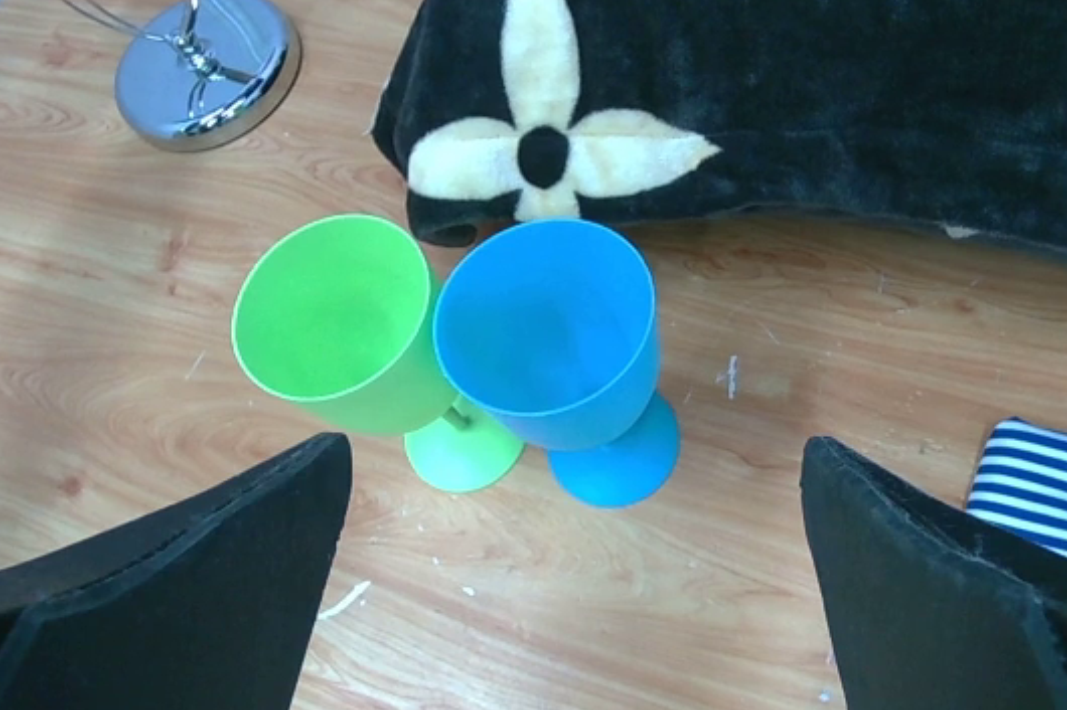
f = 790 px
> Moving the center of a region of interest from the blue cup seen at (546, 340) over to the green cup seen at (333, 318), is the horizontal move to the right or left?
left
> In this frame rotated by 180 degrees, is the green cup seen at (333, 318) to the right or left of the blue cup seen at (546, 340)?
right
